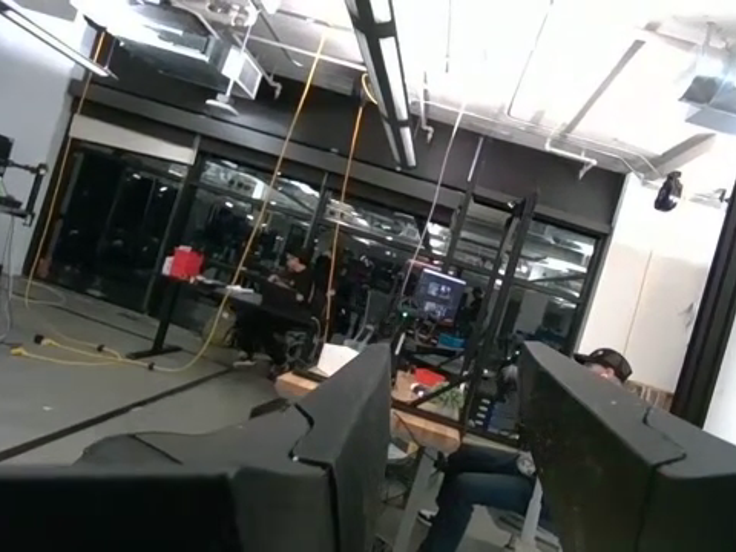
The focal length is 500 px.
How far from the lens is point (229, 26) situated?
14.189ft

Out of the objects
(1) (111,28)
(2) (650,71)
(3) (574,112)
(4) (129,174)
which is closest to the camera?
(2) (650,71)

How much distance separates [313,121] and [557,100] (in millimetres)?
2707

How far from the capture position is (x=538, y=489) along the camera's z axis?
7.117 ft

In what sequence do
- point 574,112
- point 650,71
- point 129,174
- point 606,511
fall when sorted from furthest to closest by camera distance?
point 129,174 > point 574,112 > point 650,71 > point 606,511

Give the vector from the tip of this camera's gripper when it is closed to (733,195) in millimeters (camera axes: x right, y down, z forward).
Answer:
(488, -133, 533)

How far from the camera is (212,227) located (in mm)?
5705

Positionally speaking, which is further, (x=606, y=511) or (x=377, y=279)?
(x=377, y=279)

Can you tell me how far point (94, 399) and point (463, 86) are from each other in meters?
3.83

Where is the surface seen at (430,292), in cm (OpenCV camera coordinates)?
(46.1, 11.8, 361.1)

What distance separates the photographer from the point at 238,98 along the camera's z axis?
5.75 m

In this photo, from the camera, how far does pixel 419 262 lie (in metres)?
5.20

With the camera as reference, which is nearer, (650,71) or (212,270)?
(650,71)

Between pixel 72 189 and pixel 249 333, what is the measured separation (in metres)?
2.75

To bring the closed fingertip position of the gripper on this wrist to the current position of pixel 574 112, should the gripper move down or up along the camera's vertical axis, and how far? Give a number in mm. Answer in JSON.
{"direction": "up", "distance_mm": 1444}

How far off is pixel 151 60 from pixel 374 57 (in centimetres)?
398.9

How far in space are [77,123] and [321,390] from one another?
22.947ft

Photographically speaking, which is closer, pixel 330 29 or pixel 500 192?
pixel 330 29

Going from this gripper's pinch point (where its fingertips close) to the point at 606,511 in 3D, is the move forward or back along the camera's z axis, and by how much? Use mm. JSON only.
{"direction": "back", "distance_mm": 42}

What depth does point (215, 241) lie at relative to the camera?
5689mm

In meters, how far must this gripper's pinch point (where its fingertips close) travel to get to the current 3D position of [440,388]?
2.22

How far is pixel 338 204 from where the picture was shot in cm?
552.3

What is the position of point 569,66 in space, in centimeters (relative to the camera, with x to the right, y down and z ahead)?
(149.2, -155.0, 354.0)

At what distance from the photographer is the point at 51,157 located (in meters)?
5.79

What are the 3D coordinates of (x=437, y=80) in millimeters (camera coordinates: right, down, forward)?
(637, -1766, 4452)

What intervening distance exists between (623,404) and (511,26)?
12.380 ft

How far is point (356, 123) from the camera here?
5.50 metres
